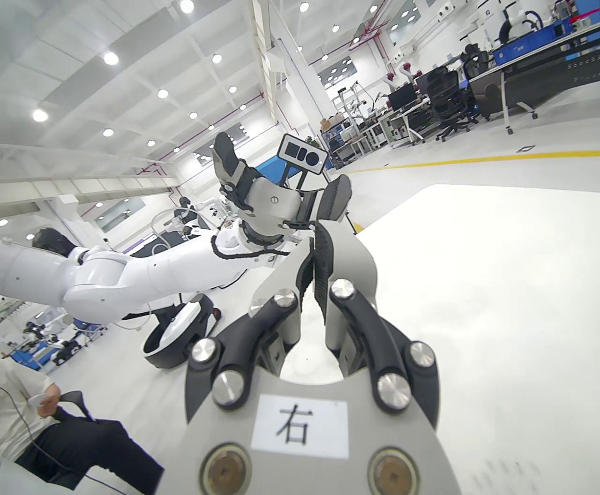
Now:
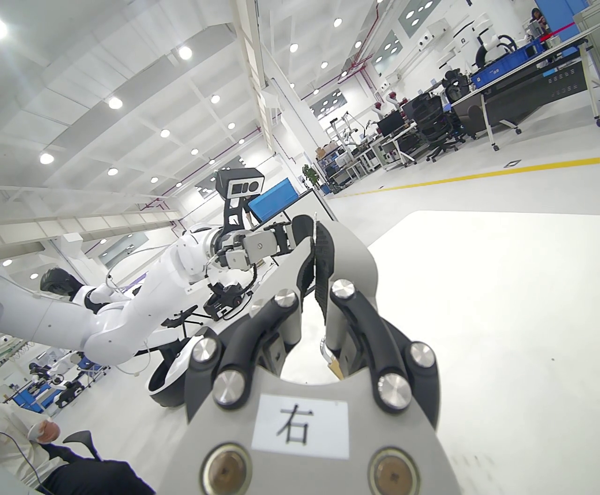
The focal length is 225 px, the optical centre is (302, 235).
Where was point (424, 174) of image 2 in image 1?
[432, 154]
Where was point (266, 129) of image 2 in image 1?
[269, 95]
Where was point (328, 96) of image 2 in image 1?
[338, 63]
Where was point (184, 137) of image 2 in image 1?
[183, 99]
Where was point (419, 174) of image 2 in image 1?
[426, 153]
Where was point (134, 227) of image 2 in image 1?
[130, 191]
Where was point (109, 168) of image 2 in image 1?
[105, 129]
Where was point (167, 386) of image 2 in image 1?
[161, 348]
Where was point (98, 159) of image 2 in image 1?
[93, 119]
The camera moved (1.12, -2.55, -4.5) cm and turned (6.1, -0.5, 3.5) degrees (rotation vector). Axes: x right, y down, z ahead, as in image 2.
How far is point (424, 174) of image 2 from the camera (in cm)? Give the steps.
In image 1: (432, 154)
Lens distortion: small
Corrected for the turn = (432, 154) rotated by (-6.1, 0.5, -3.5) degrees = (426, 172)
Disparity in x = 426 - 424 = 2 px, too small to triangulate
Depth ~ 355.8 cm
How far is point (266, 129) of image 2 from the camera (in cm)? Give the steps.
In image 1: (269, 95)
Lens distortion: small
Corrected for the turn = (269, 95) rotated by (-6.1, 0.5, -3.5) degrees = (266, 128)
Disparity in y = 128 - 129 = -1 px, too small to triangulate
Depth ~ 640.8 cm
